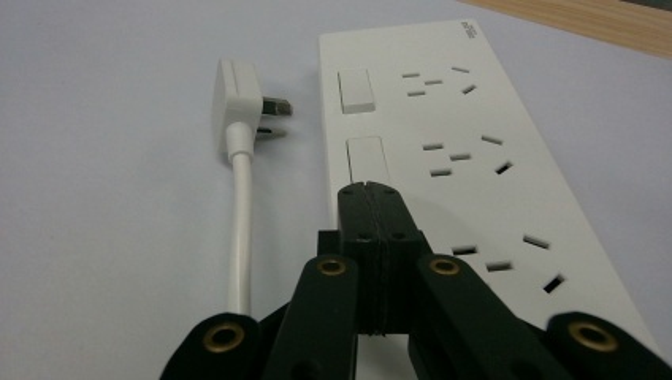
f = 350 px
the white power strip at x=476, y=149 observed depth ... 13 centimeters
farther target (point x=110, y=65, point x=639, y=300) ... point x=110, y=65
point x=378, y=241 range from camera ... 8 centimeters
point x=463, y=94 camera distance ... 15 centimeters
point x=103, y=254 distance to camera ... 15 centimeters
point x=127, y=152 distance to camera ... 18 centimeters
